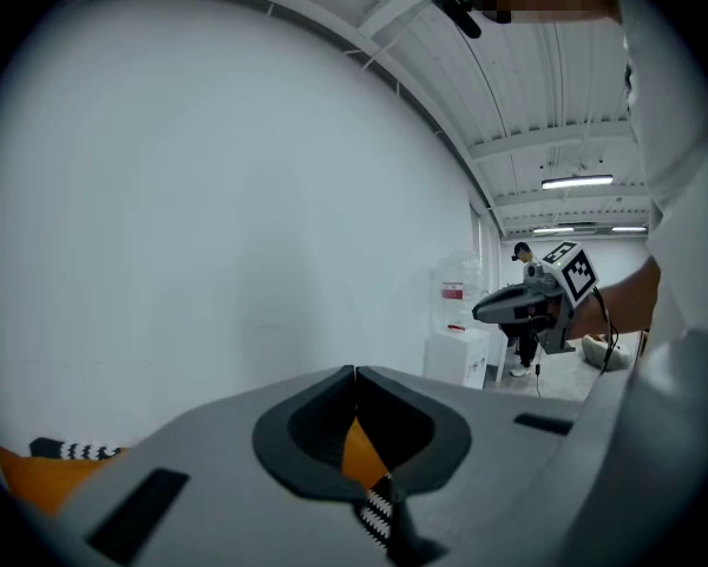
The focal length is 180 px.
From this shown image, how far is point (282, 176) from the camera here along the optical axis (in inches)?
22.61

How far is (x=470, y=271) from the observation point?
101.2 centimetres

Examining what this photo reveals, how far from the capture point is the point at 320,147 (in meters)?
0.669

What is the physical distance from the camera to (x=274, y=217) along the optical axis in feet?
1.860

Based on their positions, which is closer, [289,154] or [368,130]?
[289,154]

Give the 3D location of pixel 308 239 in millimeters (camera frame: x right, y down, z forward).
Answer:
(-173, -169, 653)

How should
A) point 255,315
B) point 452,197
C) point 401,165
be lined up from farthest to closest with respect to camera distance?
point 452,197
point 401,165
point 255,315

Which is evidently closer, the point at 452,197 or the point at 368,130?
the point at 368,130

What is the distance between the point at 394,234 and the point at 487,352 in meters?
1.030

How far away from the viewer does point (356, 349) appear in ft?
2.669

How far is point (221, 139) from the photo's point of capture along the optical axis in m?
0.416

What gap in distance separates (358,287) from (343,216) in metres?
0.328

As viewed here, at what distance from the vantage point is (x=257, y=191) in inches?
20.59

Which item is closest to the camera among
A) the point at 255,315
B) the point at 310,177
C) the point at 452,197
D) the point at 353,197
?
the point at 255,315

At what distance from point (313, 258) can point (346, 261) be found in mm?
159

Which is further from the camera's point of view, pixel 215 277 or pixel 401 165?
pixel 401 165

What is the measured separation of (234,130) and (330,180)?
435 mm

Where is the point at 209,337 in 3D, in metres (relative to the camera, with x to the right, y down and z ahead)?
(-0.434, 0.165, 0.439)

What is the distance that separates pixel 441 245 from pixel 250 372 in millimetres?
1588

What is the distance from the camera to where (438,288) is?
121.1 centimetres

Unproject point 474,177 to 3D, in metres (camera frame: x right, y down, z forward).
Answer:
(2.059, -1.789, 2.396)

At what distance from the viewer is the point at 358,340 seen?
819 millimetres

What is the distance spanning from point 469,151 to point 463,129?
40.1cm
